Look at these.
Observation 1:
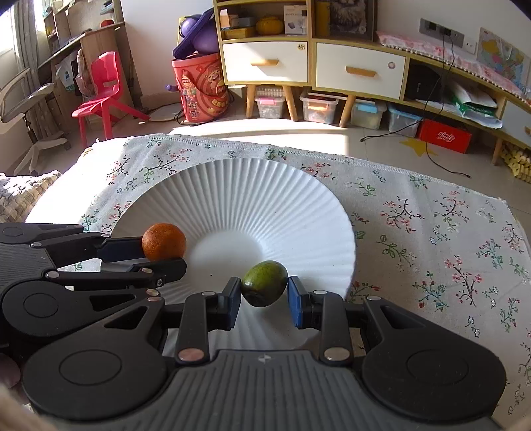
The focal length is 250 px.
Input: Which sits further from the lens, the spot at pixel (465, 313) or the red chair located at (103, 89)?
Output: the red chair located at (103, 89)
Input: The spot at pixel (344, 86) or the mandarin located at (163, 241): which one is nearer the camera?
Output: the mandarin located at (163, 241)
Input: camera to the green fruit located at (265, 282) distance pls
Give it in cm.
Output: approximately 13.7 cm
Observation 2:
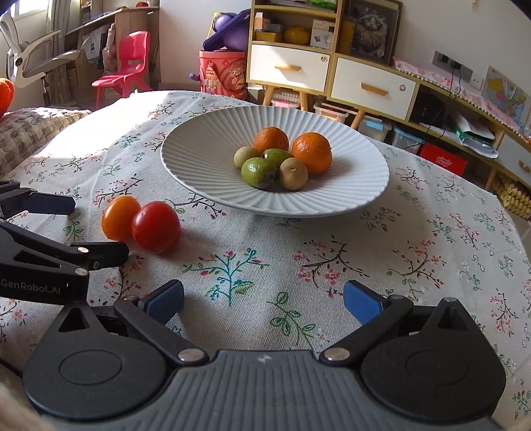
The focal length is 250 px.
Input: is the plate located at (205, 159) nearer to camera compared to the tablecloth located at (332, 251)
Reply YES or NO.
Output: NO
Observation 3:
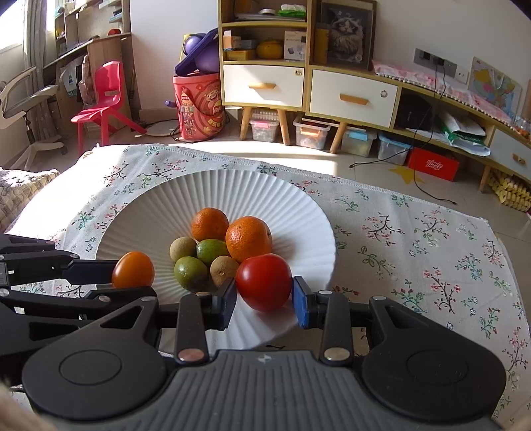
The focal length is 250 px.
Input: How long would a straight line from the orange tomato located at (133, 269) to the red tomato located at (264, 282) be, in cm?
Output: approximately 9.4 cm
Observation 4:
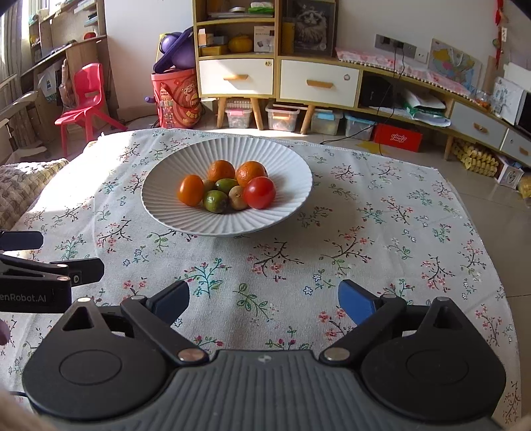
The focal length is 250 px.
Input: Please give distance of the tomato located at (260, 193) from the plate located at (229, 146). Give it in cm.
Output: approximately 14.4 cm
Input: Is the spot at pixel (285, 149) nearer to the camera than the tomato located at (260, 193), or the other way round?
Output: the tomato located at (260, 193)
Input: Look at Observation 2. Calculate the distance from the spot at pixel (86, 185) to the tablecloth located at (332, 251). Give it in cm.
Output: approximately 25.8 cm
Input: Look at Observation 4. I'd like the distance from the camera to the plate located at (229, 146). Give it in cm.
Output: approximately 36.9 cm
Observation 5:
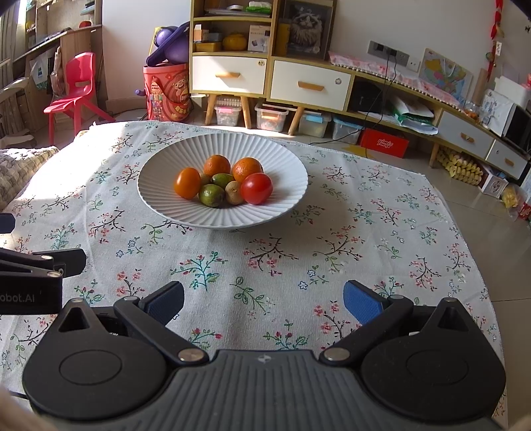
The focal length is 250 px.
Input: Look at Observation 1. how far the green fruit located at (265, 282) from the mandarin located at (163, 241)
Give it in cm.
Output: approximately 8.9 cm
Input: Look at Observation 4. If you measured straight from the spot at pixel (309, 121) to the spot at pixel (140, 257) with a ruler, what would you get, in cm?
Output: approximately 115.4 cm
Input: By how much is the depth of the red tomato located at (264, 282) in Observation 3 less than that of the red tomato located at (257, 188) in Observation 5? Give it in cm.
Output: 13.9 cm
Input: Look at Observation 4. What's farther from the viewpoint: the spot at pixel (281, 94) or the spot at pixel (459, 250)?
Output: the spot at pixel (281, 94)
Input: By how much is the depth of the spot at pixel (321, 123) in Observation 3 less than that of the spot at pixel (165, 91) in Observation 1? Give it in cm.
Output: 29.6 cm
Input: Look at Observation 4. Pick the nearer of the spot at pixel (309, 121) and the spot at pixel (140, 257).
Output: the spot at pixel (140, 257)
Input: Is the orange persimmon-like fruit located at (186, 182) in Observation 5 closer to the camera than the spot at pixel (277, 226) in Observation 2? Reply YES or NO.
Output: NO
